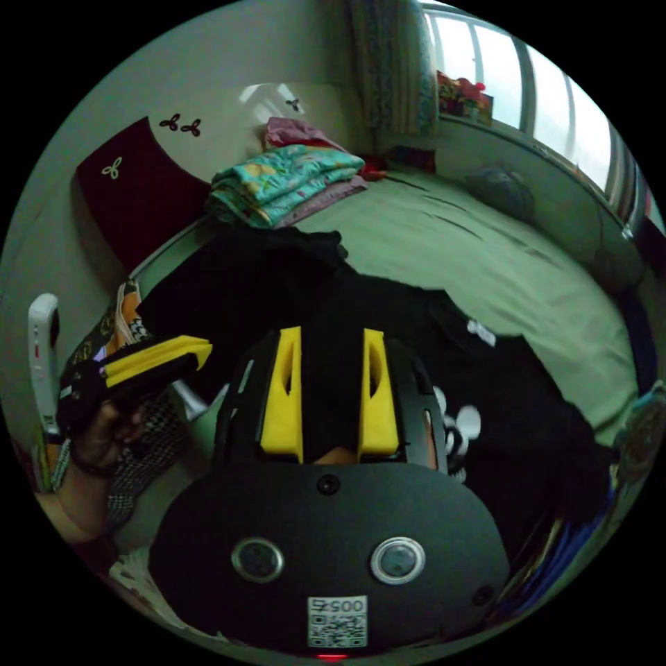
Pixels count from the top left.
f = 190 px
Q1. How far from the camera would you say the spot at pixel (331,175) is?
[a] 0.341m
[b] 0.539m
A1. [b] 0.539m

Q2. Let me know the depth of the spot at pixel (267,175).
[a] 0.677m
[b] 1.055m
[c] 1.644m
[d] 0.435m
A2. [d] 0.435m

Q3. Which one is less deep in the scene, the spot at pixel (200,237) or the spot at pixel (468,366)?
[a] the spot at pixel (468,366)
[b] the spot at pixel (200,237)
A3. [a] the spot at pixel (468,366)

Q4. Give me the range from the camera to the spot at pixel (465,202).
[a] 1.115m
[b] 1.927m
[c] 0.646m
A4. [c] 0.646m

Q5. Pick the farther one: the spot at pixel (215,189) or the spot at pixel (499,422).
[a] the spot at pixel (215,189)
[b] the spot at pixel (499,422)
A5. [a] the spot at pixel (215,189)

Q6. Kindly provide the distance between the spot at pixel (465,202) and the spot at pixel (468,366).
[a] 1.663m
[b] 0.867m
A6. [b] 0.867m

